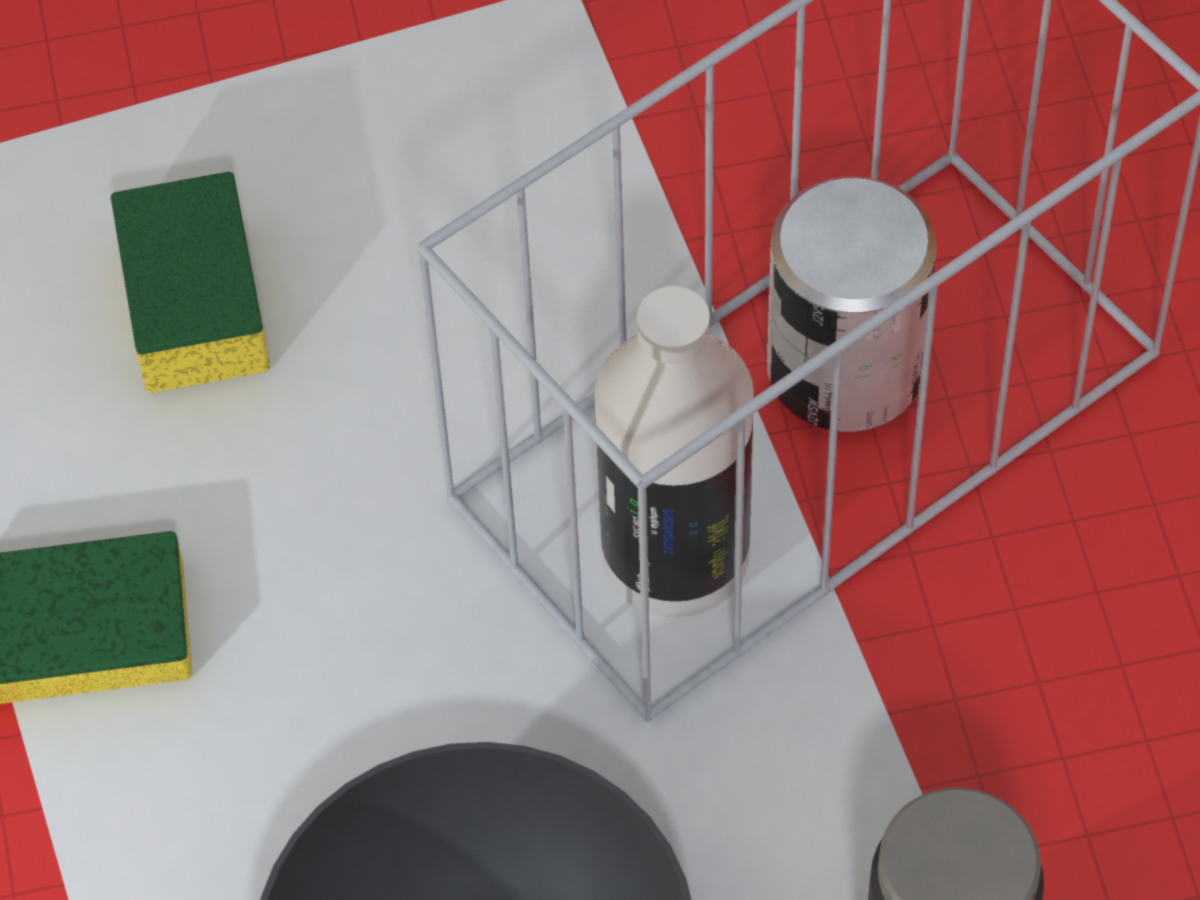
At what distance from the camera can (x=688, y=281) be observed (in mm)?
1724

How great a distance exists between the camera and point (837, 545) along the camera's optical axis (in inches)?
64.85

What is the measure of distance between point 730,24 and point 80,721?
1.612 feet

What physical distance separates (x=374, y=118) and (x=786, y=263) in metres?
0.280

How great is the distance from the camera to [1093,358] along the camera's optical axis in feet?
5.567

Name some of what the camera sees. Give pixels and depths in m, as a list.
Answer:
- can (839, 286): 1.589 m

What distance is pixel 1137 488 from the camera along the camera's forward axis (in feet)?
5.444

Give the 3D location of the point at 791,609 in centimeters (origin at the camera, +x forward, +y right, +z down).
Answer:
(162.3, 8.7, 7.2)

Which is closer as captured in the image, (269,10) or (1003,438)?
(1003,438)

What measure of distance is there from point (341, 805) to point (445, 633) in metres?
0.140

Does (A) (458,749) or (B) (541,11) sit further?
(B) (541,11)

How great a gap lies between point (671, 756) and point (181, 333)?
305 millimetres

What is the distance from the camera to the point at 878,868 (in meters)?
1.423

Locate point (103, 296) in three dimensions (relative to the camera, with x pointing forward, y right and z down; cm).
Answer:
(172.8, -24.0, -7.4)

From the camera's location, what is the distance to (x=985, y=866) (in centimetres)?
141.0

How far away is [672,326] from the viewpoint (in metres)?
1.476

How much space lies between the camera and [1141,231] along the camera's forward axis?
1.734 metres

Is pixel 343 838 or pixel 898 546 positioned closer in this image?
pixel 343 838
